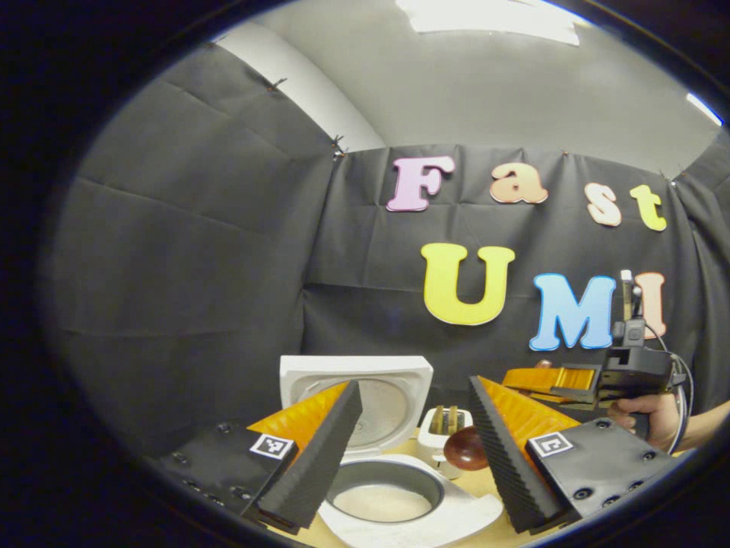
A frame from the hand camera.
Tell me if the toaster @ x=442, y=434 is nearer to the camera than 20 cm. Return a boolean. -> False
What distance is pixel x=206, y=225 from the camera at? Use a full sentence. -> The distance from the camera to pixel x=206, y=225 is 65.7 cm.
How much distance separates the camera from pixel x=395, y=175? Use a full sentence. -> The distance from the camera to pixel x=395, y=175 is 110.0 cm.
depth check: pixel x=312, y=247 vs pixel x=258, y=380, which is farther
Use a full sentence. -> Of pixel x=312, y=247 and pixel x=258, y=380, the one farther from the camera is pixel x=312, y=247.
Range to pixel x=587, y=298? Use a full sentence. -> Seen from the camera, pixel x=587, y=298 lies at a depth of 61.5 cm.
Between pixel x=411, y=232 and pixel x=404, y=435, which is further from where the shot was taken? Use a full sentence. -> From the camera's viewpoint, the farther of pixel x=404, y=435 and pixel x=411, y=232 is pixel x=411, y=232.
